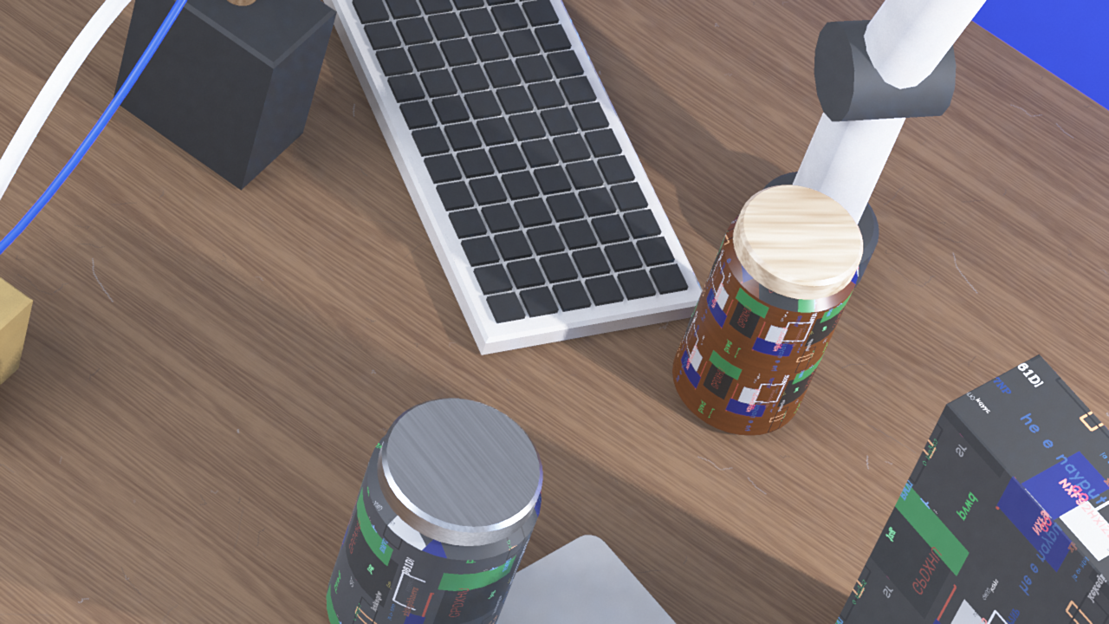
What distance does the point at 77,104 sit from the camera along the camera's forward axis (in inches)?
87.22

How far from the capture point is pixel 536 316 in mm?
2180

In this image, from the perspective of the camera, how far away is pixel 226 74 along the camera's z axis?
215.1 cm

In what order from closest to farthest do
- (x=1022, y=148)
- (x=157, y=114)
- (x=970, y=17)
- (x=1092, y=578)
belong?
1. (x=1092, y=578)
2. (x=970, y=17)
3. (x=157, y=114)
4. (x=1022, y=148)

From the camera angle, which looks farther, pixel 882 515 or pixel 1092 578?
pixel 882 515

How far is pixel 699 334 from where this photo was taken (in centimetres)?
214.4

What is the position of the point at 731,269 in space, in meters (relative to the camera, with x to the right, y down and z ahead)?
(0.089, -0.022, 2.099)

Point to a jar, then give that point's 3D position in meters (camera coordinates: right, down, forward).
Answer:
(768, 310), at (0.107, -0.001, 2.094)

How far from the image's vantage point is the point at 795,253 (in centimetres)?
208.9

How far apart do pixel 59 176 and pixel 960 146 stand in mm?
574

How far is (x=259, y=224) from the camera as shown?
219.4 cm

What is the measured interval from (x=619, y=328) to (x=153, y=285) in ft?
0.811

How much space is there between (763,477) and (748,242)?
0.478 ft

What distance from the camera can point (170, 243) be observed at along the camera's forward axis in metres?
2.172

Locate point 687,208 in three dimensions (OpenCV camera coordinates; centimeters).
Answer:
(7.2, -5.6, 226.9)

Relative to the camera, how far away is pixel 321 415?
2126 mm

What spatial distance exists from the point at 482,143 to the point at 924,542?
39.6cm

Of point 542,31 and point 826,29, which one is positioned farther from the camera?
point 542,31
